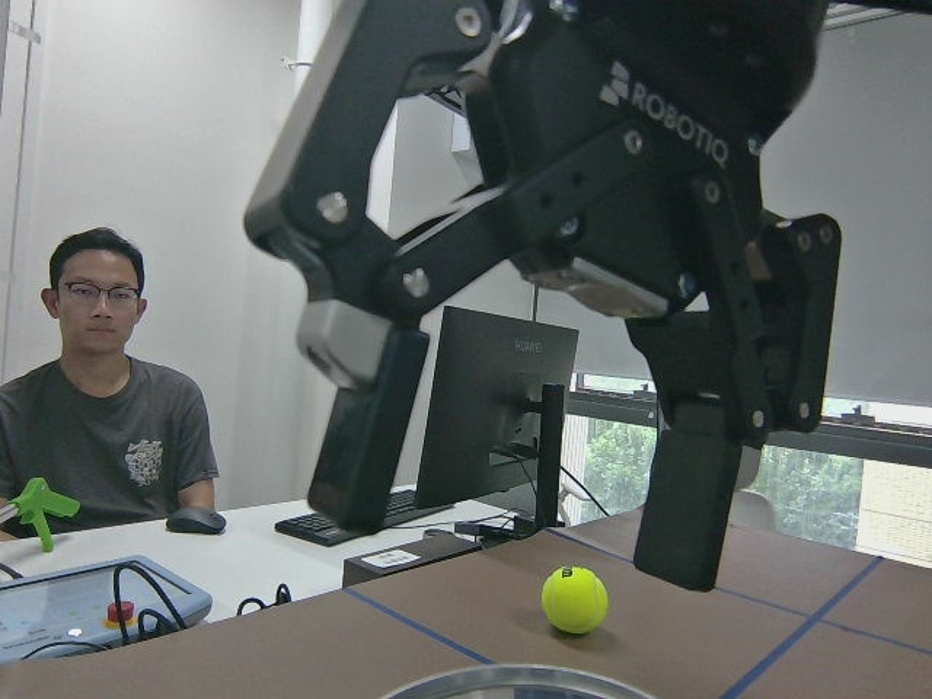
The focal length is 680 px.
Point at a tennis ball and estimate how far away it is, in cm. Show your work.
Pixel: (574, 597)
Opposite edges: (542, 600), (607, 600)
Span in pixels = 607 − 542 = 65 px
Actual span ≈ 6.7 cm
Distance from the camera = focal length × actual span / span in pixels = 680 × 6.7 / 65 = 70.1 cm
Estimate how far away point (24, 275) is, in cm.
210.7
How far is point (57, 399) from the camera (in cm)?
141.3
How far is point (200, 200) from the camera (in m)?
2.50
